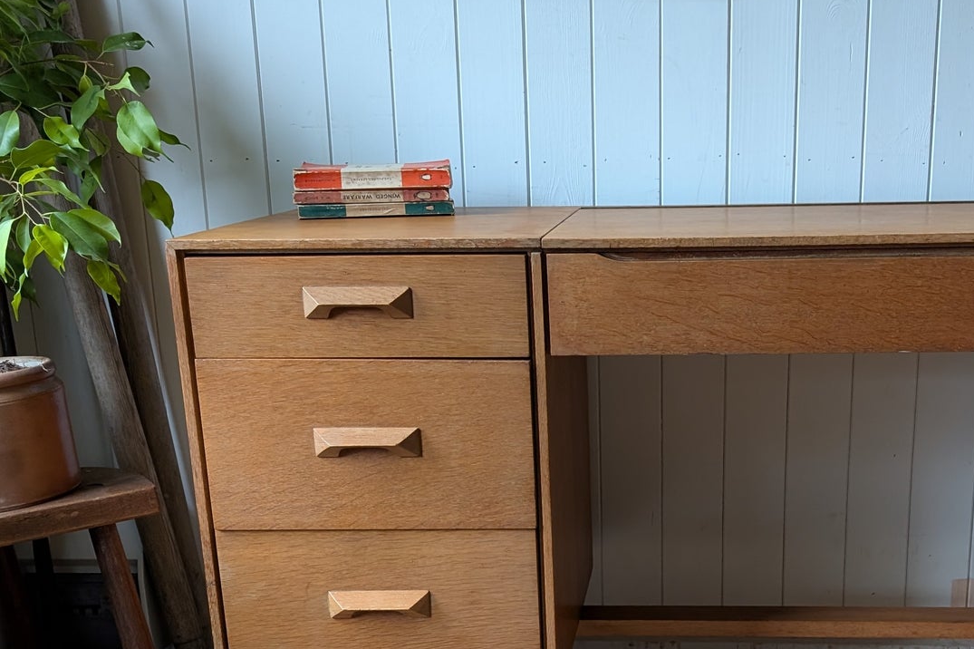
(1) Need depth of the small mid century dressing table from the camera. Use m.
Solution: roughly 1.93 m
(2) Tell me the distance from the viewpoint to the desk drawer near [828, 302]. Use m.
Solution: roughly 1.88 m
(3) The red book near [373, 176] is how far from the camera? Use m.
Solution: roughly 2.08 m
